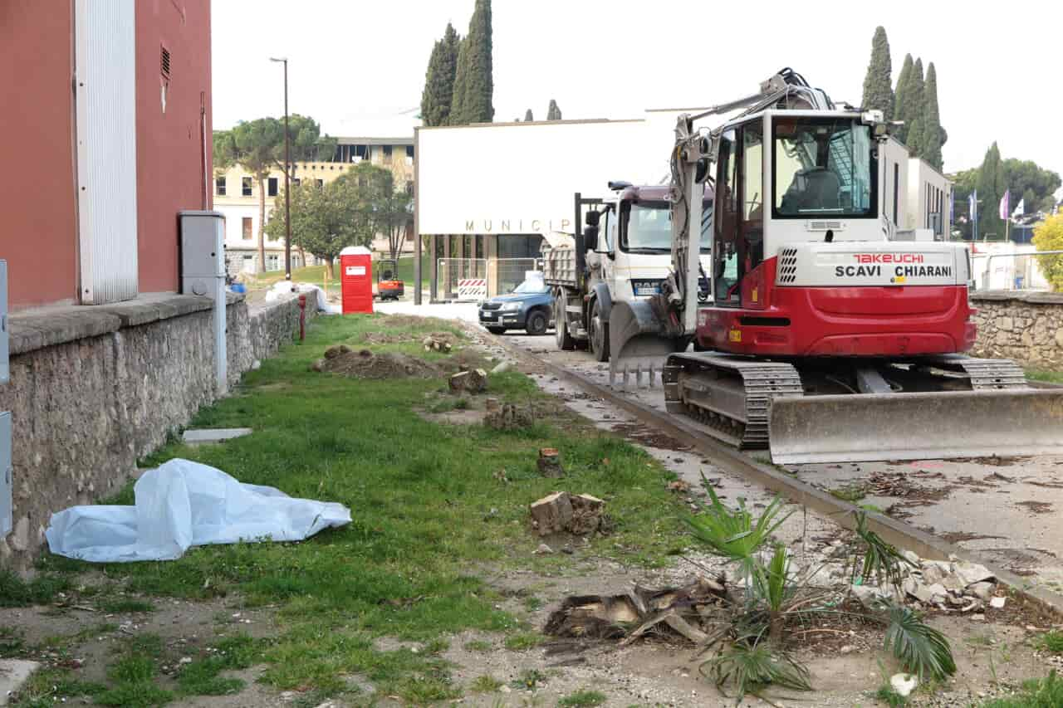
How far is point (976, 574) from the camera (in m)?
6.11
